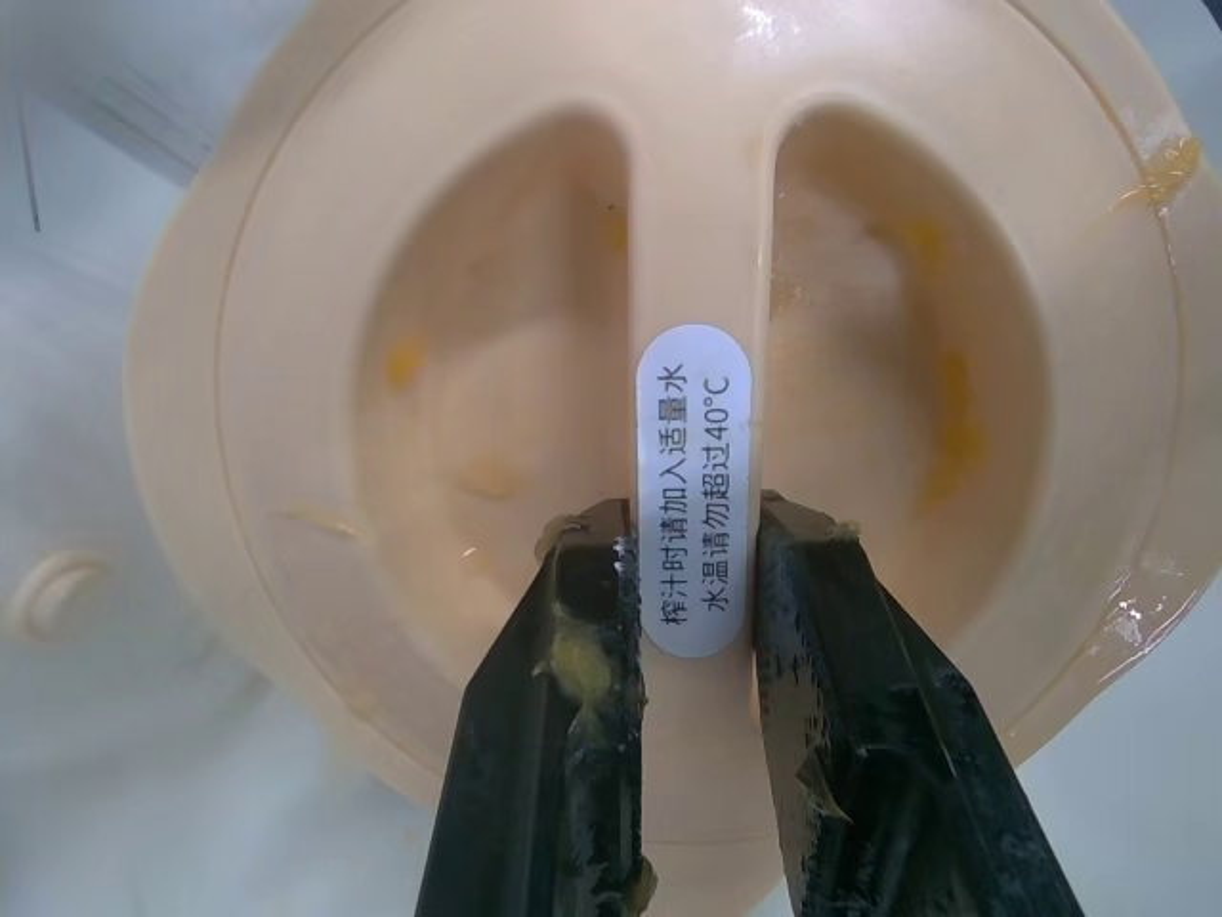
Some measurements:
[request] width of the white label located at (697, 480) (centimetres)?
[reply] Somewhere near 1.3cm.
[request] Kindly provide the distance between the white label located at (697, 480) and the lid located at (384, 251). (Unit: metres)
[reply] Around 0.047m, point to point.
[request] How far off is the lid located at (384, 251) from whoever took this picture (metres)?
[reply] 0.092m.
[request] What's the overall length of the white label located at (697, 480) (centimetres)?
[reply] That's around 4.1cm.
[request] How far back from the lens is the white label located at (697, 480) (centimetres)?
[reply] Depth: 8.7cm.
